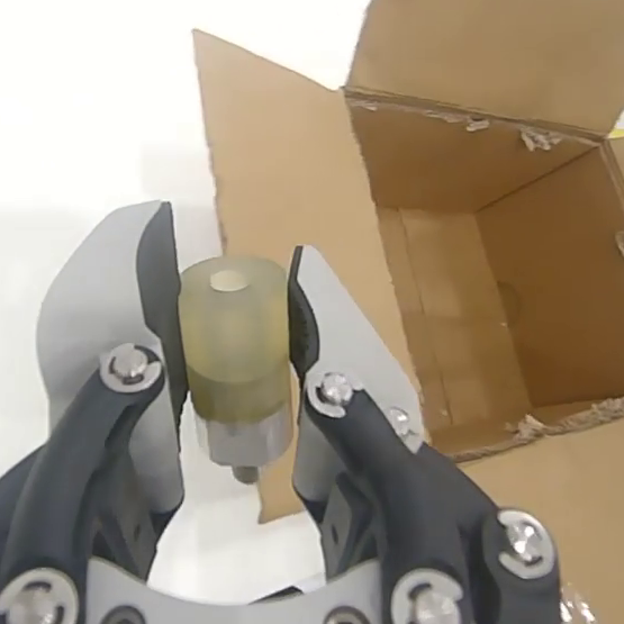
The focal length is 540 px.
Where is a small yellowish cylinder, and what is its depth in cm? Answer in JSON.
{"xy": [234, 334], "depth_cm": 10.7}
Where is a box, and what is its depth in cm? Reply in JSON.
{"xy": [507, 8], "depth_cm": 35.2}
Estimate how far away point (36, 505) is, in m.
0.07
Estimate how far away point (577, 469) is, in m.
0.31
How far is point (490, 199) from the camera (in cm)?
57.5
